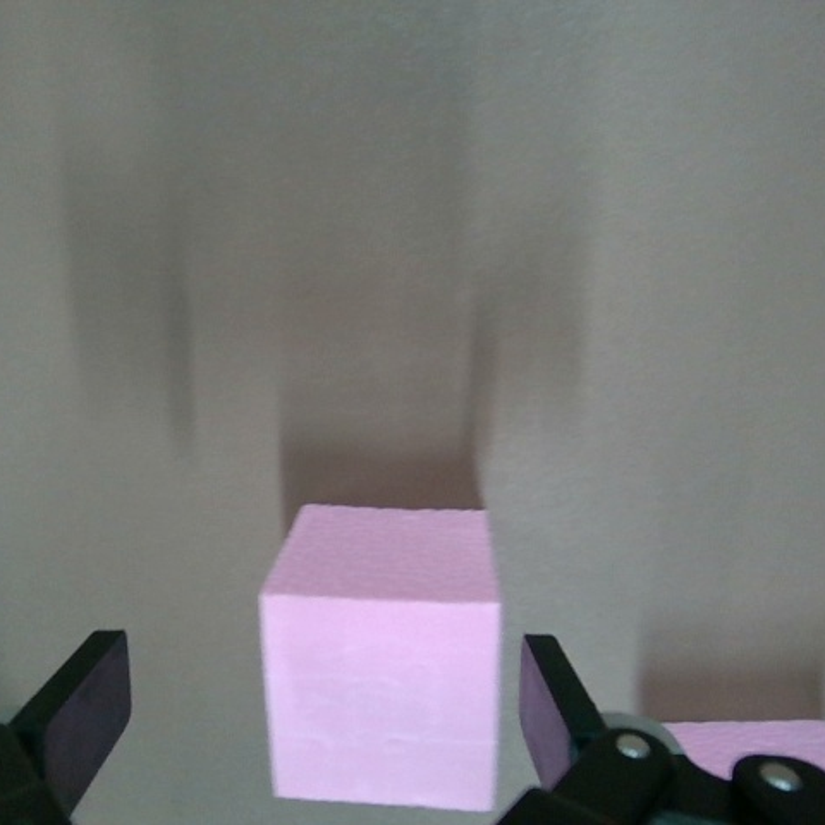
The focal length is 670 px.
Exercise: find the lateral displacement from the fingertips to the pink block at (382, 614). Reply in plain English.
Seen from the wrist camera, the pink block at (382, 614) is offset from the fingertips by 1.4 cm right.

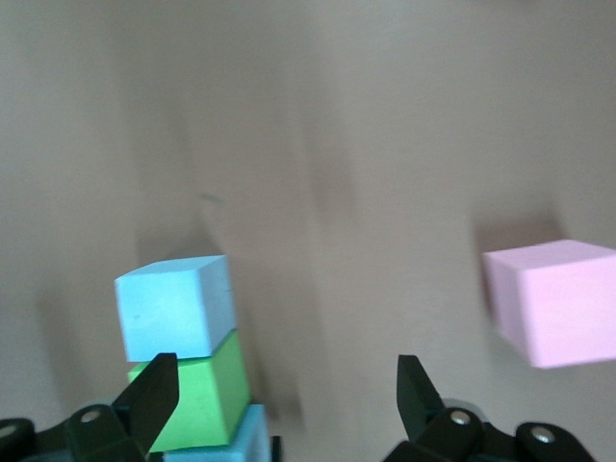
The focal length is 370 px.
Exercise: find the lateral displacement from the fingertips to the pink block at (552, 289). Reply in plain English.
Seen from the wrist camera, the pink block at (552, 289) is offset from the fingertips by 15.4 cm right.

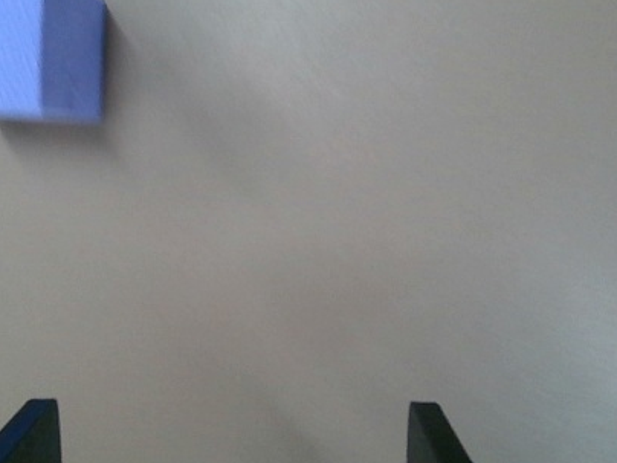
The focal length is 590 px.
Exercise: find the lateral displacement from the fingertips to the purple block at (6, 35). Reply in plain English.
Seen from the wrist camera, the purple block at (6, 35) is offset from the fingertips by 9.8 cm left.

